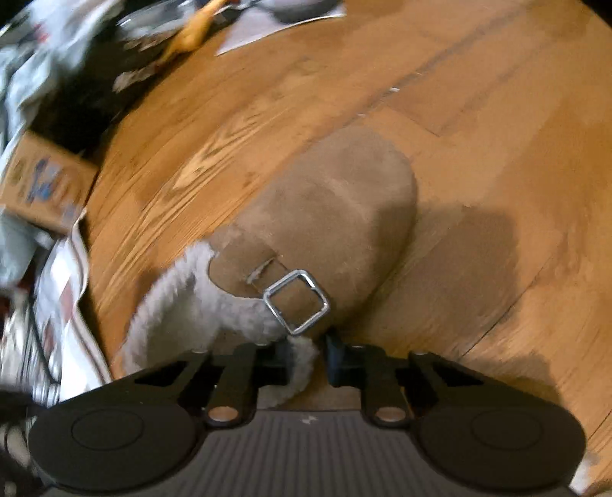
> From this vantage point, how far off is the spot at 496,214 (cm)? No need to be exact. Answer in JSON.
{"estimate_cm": 16}
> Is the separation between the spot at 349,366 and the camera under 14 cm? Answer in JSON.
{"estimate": true}
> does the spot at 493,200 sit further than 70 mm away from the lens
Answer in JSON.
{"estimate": true}
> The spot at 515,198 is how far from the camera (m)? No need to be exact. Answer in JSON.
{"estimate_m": 0.15}
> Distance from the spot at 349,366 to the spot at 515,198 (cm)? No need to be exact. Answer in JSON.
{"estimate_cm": 16}
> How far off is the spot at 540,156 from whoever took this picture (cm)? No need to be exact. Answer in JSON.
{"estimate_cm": 15}
